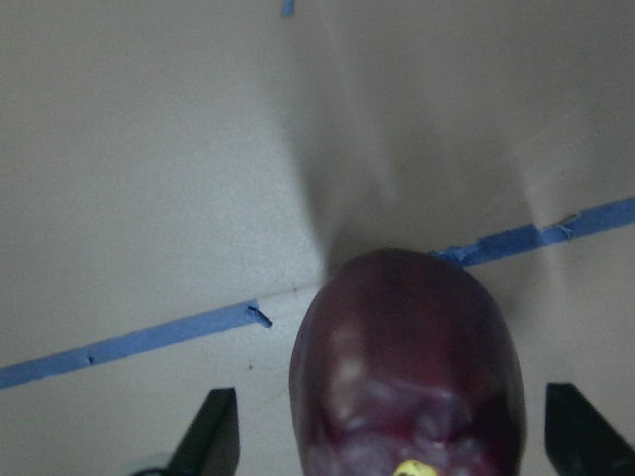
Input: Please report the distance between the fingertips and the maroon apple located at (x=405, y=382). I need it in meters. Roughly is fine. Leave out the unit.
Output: 0.04
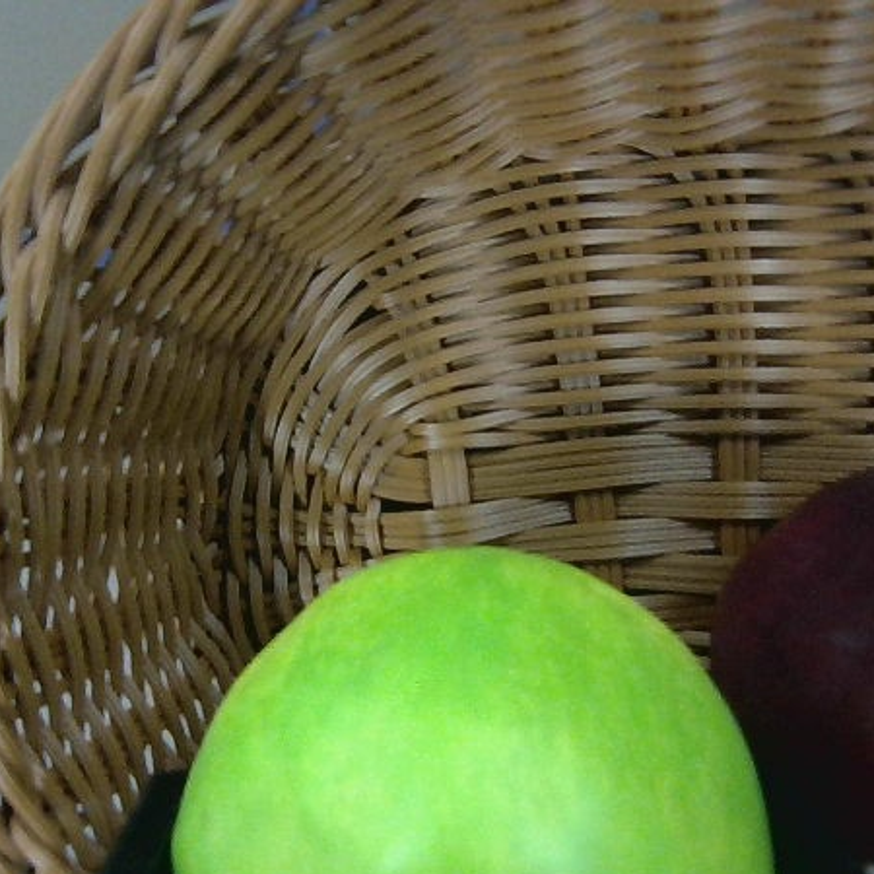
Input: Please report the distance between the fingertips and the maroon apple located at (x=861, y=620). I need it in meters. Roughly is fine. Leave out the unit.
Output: 0.07
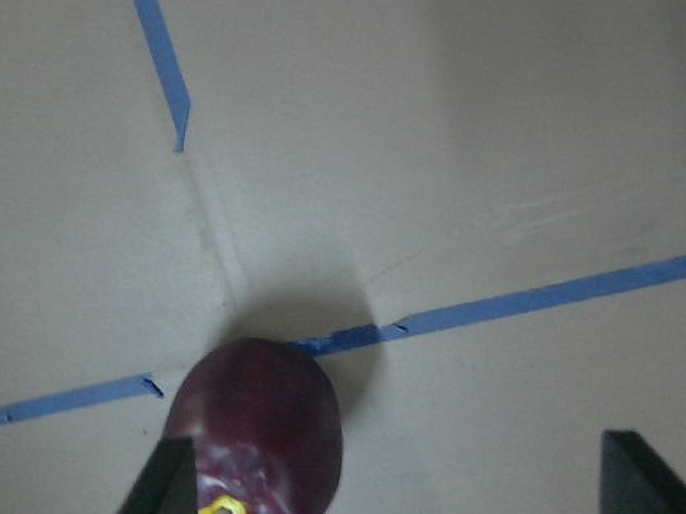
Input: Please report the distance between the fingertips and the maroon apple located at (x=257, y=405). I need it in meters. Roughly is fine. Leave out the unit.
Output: 0.10
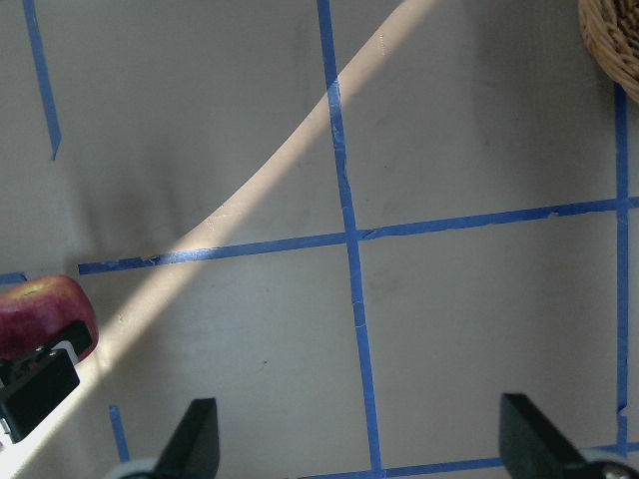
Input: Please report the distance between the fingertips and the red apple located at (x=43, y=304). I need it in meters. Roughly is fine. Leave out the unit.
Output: 0.29
